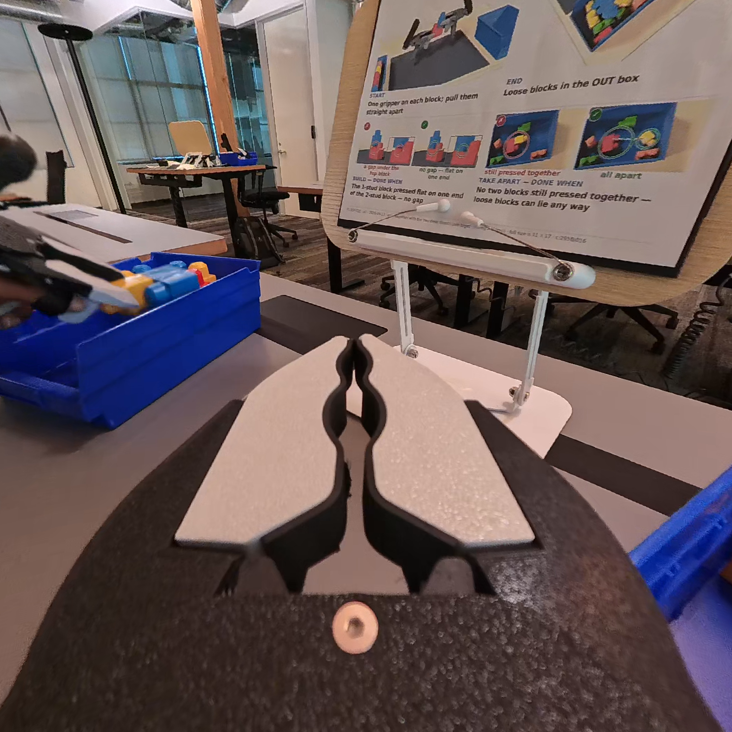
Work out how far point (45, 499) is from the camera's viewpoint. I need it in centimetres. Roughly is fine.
30
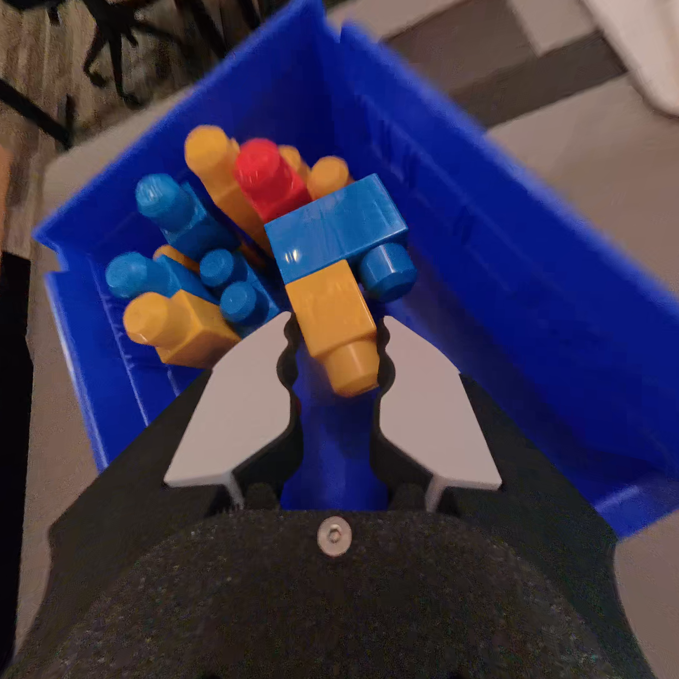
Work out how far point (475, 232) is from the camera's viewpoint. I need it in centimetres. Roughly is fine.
14
